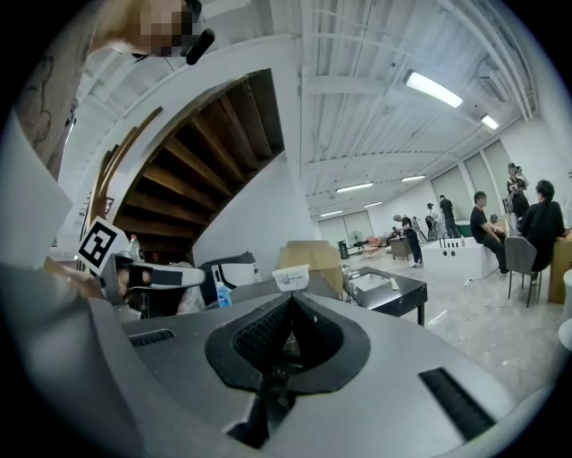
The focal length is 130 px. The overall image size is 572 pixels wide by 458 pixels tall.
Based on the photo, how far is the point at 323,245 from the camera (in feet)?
5.617

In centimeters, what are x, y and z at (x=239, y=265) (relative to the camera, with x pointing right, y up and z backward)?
(-53.0, -38.6, -130.6)

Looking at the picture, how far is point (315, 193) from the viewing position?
4.483m

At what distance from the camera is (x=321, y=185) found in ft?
12.796

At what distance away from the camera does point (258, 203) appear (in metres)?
1.901

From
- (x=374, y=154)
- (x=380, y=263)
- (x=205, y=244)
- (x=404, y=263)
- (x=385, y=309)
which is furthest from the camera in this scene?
(x=380, y=263)

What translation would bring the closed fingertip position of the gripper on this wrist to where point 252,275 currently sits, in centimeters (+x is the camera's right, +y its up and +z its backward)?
(-42.3, -46.8, -129.7)

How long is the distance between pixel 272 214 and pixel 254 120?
1202mm

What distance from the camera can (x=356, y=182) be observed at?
3.951 m

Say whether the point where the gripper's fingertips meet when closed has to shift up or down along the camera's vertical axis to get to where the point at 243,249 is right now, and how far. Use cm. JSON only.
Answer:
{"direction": "down", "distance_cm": 25.0}

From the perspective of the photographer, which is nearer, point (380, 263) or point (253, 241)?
point (253, 241)

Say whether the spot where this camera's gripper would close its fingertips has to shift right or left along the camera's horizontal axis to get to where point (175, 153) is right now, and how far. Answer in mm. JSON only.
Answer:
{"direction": "left", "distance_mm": 918}

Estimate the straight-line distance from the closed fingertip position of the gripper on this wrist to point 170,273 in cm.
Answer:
15.5

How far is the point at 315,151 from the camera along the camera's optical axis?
7.564 feet

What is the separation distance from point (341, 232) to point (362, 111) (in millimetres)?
5036

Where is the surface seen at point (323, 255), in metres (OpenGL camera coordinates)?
(0.292, -0.257, -1.218)

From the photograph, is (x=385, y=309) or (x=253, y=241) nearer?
(x=385, y=309)

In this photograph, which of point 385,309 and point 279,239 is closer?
point 385,309

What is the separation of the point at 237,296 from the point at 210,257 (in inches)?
57.56

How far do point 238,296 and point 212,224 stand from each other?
59.91 inches

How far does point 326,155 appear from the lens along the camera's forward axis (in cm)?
245.8

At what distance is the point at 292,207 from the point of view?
2.005m

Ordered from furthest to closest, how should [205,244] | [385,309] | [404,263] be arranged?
[404,263], [205,244], [385,309]

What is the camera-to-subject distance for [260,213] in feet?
6.215

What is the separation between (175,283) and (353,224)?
6.271 meters

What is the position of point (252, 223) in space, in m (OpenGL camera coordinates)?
(-0.556, 0.064, -1.869)

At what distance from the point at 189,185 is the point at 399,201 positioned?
6.361 meters
